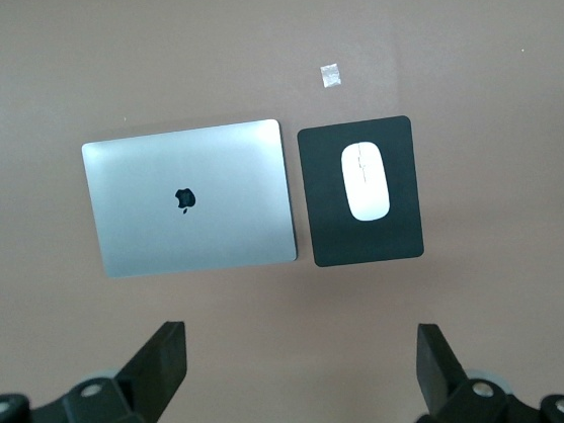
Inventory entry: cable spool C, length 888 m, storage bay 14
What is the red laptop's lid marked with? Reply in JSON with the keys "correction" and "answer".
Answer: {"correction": "The laptop is silver, not red.", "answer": "a dark apple logo"}
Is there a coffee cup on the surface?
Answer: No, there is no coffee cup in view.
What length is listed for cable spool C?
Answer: 888 m
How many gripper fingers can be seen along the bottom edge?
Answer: Two gripper fingers
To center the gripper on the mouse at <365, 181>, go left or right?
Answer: right
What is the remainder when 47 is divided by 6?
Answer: The remainder is 5.
